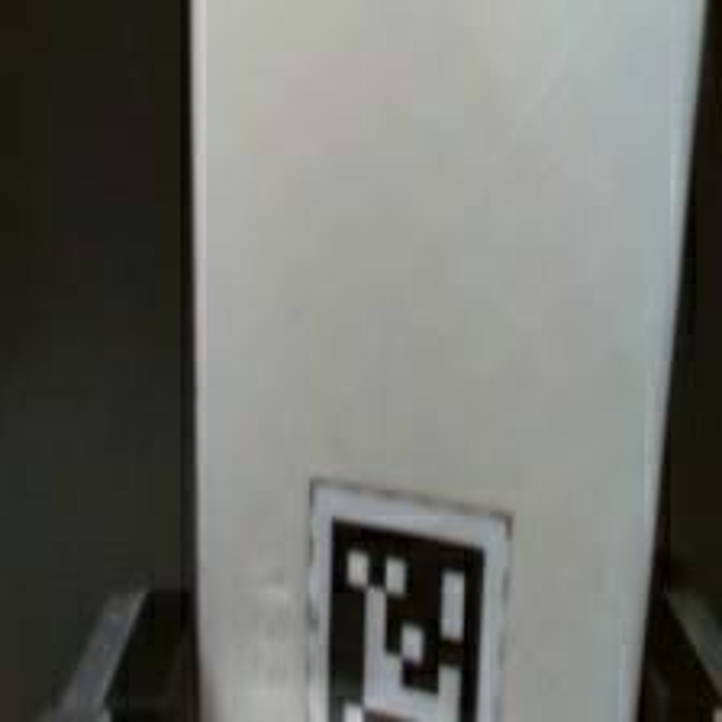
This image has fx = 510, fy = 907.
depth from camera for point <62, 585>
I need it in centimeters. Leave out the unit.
31.3
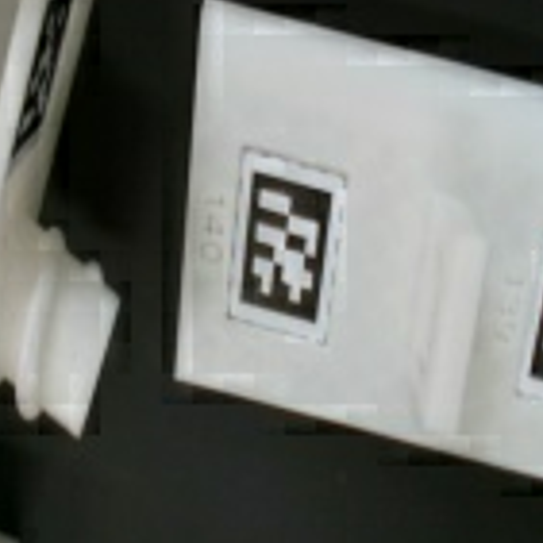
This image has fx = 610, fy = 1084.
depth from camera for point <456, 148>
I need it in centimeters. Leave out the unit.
14.9
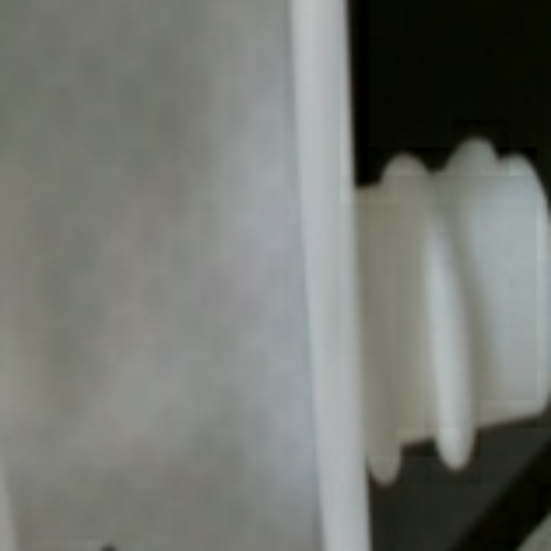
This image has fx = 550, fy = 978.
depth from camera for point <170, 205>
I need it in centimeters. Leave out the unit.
9.9
